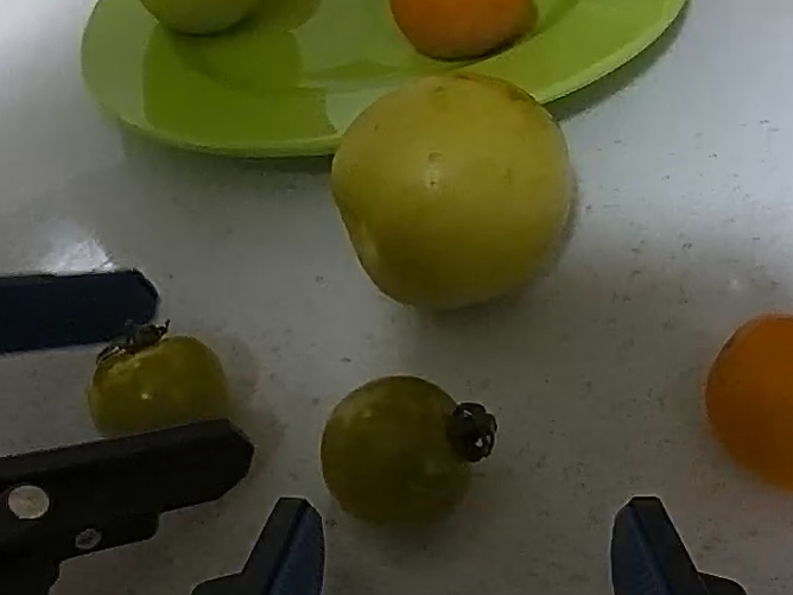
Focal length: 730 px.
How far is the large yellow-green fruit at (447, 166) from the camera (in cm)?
14.6
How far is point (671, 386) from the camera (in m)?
0.152
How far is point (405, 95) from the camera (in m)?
0.144
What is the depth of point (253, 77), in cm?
22.0
